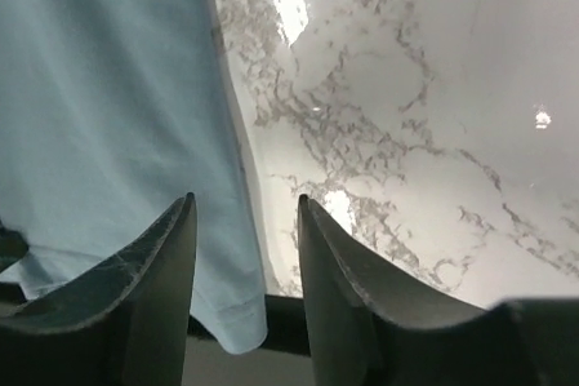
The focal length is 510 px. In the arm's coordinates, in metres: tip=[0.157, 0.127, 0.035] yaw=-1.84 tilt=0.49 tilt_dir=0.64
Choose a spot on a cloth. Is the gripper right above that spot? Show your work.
Cloth: at (31, 84)
Where the gripper would land: (276, 159)
Gap right in the picture ~ -0.099 m
Gap up in the picture ~ 0.012 m
Picture right, in the arm's axes = (cos(yaw), sin(yaw)) = (cos(-1.84), sin(-1.84)) = (-0.266, -0.964)
Picture up, in the arm's axes = (-sin(yaw), cos(yaw)) = (0.964, -0.266)
Move = gap right * picture right + gap up * picture up = -0.099 * (-0.266, -0.964) + 0.012 * (0.964, -0.266) = (0.038, 0.092) m
Goal = tip + move = (0.157, 0.127) + (0.038, 0.092) = (0.195, 0.219) m
Length of the move = sqrt(0.038**2 + 0.092**2) = 0.100 m
Lined up (within 0.02 m)? 0.100 >= 0.02, so no
